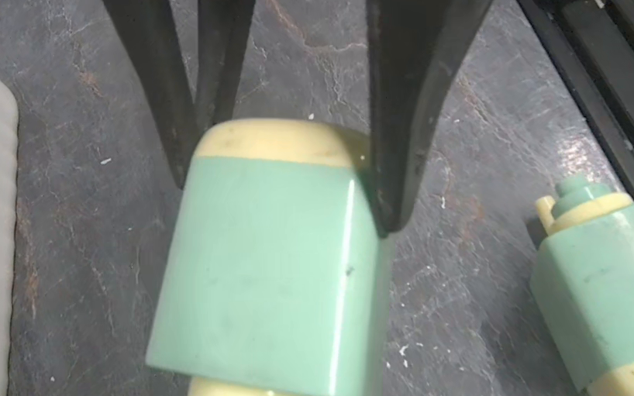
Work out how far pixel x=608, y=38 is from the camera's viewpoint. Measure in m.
Roughly 0.324 metres from the viewpoint.

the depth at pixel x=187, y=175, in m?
About 0.150 metres from the camera.

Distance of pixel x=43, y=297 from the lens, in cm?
Close to 36.6 centimetres.

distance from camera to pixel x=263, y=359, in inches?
Roughly 4.6 inches.

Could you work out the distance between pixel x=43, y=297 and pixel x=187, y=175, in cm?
Around 27.4 centimetres.

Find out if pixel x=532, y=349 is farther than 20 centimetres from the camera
yes

